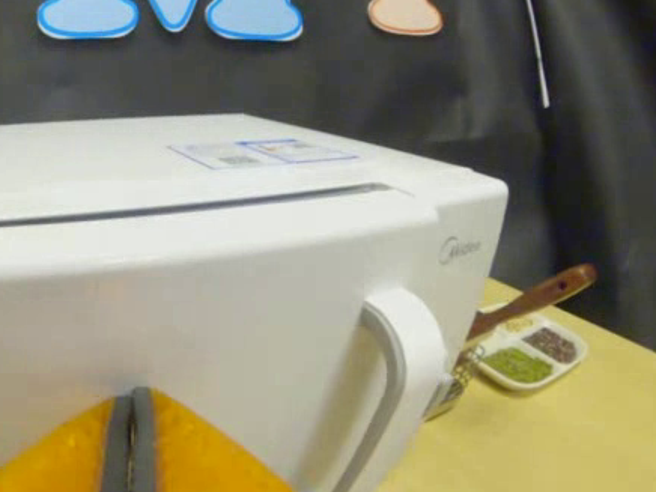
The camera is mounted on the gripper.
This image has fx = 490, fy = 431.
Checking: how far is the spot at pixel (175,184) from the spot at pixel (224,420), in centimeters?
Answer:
10.5 cm
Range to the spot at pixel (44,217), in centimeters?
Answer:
The spot at pixel (44,217) sits about 13.1 cm away.
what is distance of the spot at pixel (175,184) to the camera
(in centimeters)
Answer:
17.3 cm, roughly.
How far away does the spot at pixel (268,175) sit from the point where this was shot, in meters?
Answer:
It's roughly 0.201 m from the lens.
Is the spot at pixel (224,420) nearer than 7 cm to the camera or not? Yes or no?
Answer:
No
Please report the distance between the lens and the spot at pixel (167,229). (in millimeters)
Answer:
139 mm from the camera.
